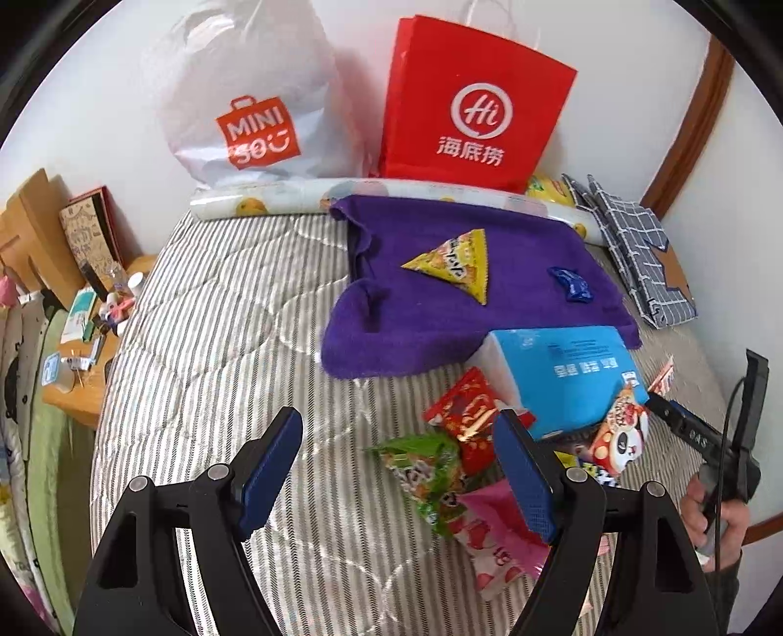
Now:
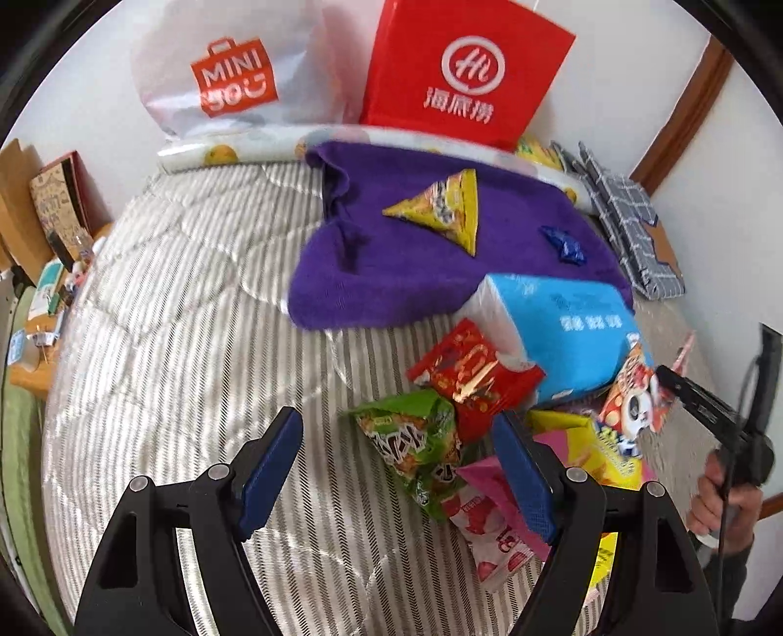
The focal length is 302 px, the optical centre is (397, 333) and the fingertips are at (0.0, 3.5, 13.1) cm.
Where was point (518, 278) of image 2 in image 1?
[519, 331]
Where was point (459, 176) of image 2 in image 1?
[469, 234]
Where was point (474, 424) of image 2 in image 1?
[475, 460]
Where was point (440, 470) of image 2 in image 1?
[447, 497]
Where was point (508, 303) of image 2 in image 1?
[508, 356]
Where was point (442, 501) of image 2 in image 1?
[447, 521]
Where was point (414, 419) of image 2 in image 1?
[424, 457]
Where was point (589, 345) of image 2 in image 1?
[582, 389]
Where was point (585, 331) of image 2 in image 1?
[579, 375]
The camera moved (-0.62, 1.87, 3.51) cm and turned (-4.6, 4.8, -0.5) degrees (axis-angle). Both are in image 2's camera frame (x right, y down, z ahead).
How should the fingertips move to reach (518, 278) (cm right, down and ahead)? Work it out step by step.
Same point in image 1: (519, 331)
Lens distortion: too large to triangulate
Estimated depth ~ 18.4 cm
Right of the camera ~ 7.9 cm
Down from the camera ~ -3.6 cm
From the fingertips = (right, down, depth) - fingertips = (7.9, -3.6, 18.4) - (0.0, 3.5, 13.1) = (7.9, -7.1, 5.3) cm
If I closed now, would that point be between the fingertips? no
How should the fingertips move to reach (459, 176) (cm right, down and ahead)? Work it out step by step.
Same point in image 1: (469, 234)
Lens distortion: too large to triangulate
Estimated depth ~ 22.2 cm
Right of the camera ~ 5.1 cm
Down from the camera ~ -13.0 cm
From the fingertips = (right, down, depth) - fingertips = (5.1, -13.0, 22.2) - (0.0, 3.5, 13.1) = (5.1, -16.5, 9.1) cm
If I closed now, would that point be between the fingertips? no
